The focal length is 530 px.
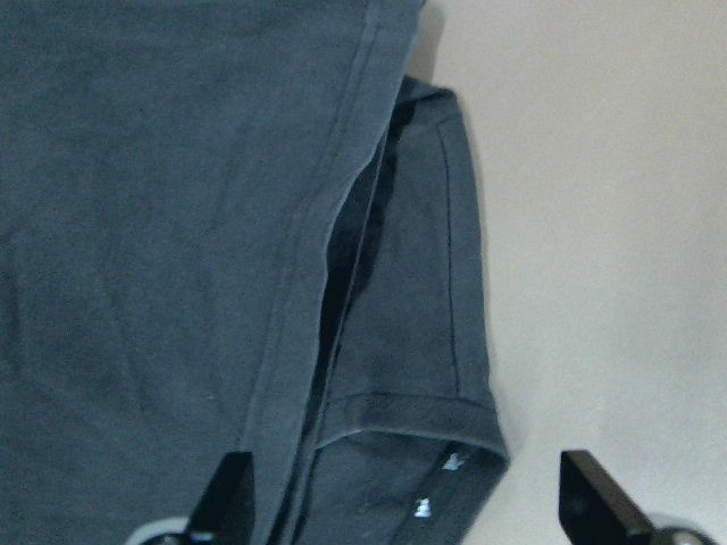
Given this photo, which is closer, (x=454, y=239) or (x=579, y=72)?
(x=454, y=239)

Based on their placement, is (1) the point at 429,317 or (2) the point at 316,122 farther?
(2) the point at 316,122

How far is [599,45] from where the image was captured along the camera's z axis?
0.878ft

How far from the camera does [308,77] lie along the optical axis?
249 millimetres

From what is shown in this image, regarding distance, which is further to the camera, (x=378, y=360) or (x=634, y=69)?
(x=634, y=69)

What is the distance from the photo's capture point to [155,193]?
0.795 ft

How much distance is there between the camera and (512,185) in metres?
0.25

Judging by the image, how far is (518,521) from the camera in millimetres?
212

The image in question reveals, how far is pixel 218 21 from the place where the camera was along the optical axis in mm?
261

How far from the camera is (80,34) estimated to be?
0.26 metres

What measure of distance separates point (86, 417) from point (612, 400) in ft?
0.72

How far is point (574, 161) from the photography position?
25.1 centimetres

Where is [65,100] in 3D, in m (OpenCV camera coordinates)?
(-0.148, -0.084, 0.258)

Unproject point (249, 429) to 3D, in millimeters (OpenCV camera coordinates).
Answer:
(-46, 63, 209)

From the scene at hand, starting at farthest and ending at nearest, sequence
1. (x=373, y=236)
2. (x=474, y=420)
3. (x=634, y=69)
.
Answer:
(x=634, y=69)
(x=373, y=236)
(x=474, y=420)

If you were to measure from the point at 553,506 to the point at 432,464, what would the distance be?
0.178 ft

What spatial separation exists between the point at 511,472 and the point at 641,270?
107 mm

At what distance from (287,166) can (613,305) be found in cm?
15.8

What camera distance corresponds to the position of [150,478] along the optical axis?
0.21 meters

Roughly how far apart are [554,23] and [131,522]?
307mm

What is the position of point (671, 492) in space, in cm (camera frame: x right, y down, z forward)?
(12.4, 9.0, 21.2)

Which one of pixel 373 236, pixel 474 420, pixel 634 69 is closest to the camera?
pixel 474 420

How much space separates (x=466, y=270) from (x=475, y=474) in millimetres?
82
